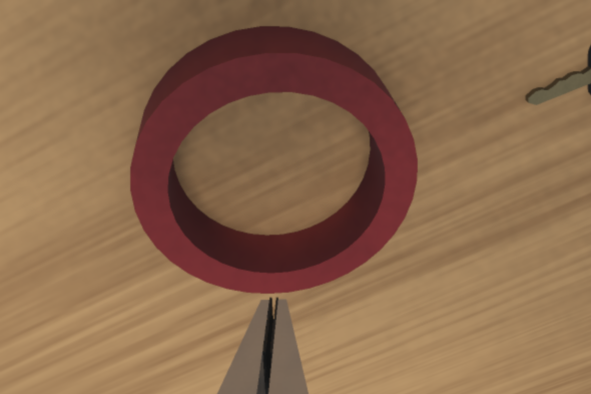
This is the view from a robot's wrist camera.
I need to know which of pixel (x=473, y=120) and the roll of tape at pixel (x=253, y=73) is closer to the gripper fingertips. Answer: roll of tape
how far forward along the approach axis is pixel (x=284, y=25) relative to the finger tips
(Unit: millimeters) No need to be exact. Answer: 65
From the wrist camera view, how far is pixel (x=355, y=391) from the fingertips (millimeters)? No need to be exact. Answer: 195
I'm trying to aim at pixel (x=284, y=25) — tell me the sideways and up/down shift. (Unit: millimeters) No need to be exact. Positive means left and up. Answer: [-2, 69]
